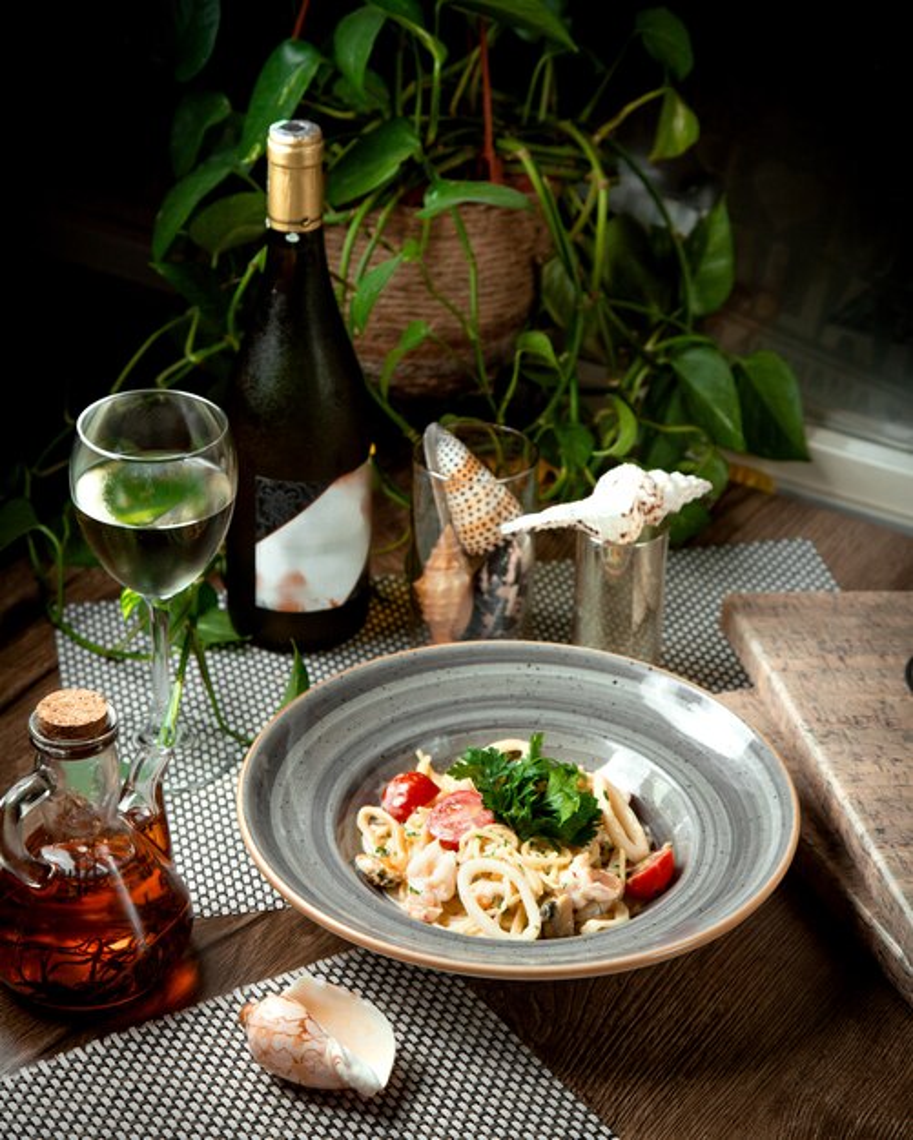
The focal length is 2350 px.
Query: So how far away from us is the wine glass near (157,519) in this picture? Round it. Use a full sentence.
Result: The z-distance from the camera to the wine glass near (157,519) is 1.1 m.
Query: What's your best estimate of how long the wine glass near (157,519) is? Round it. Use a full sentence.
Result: Measured end to end, the wine glass near (157,519) is approximately 0.2 m.
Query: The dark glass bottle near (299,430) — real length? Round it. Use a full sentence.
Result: The maximum extent of the dark glass bottle near (299,430) is roughly 0.3 m.
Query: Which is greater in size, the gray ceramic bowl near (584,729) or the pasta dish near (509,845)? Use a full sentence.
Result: Judging true size, the larger of the gray ceramic bowl near (584,729) and the pasta dish near (509,845) is the gray ceramic bowl.
